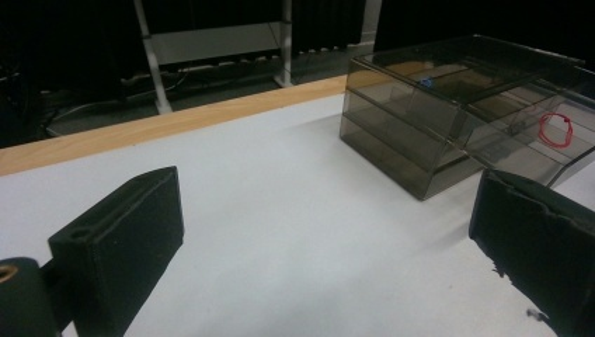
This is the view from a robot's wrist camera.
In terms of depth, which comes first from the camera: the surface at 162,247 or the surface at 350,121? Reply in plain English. The surface at 162,247 is closer to the camera.
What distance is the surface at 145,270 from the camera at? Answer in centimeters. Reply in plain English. 7.1 cm, roughly.
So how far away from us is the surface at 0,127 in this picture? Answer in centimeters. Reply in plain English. Roughly 107.2 cm.
